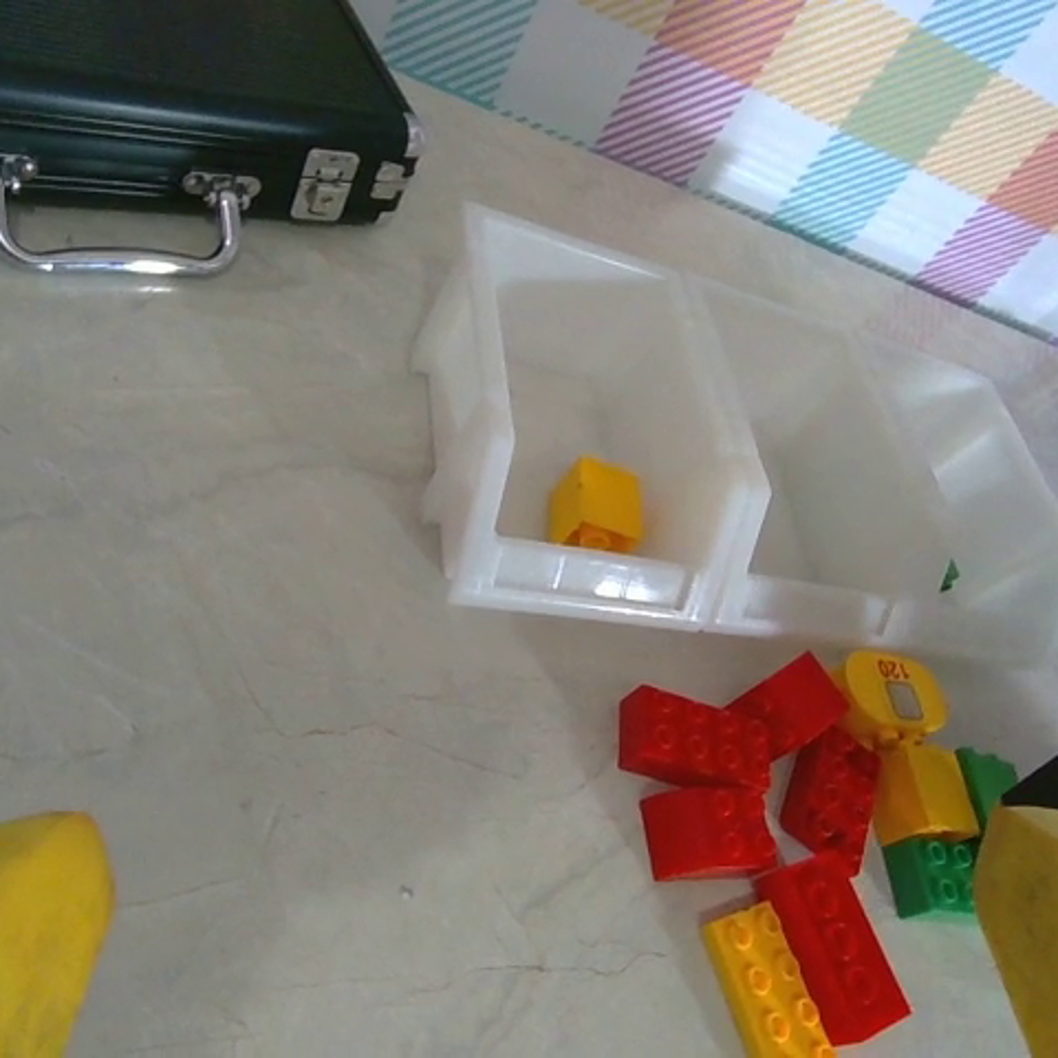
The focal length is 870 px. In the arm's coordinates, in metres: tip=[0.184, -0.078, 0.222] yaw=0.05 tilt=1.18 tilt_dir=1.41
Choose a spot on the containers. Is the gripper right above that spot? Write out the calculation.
Containers: pixel (569, 585)
Where the gripper would land: below the image
Gap right in the image ≈ 0.100 m
Gap up in the image ≈ 0.171 m
Image right, in the arm's axes = (cos(yaw), sin(yaw)) = (cos(0.05), sin(0.05)) = (0.999, 0.050)
Image up, in the arm's axes = (-sin(yaw), cos(yaw)) = (-0.050, 0.999)
Move = gap right × image right + gap up × image up = 0.100 × (0.999, 0.050) + 0.171 × (-0.050, 0.999) = (0.091, 0.176) m
Goal = tip + move = (0.184, -0.078) + (0.091, 0.176) = (0.275, 0.098) m
Distance to move = √(0.091² + 0.176²) = 0.198 m
Lined up (within 0.02 m)? 0.198 ≥ 0.02, so no
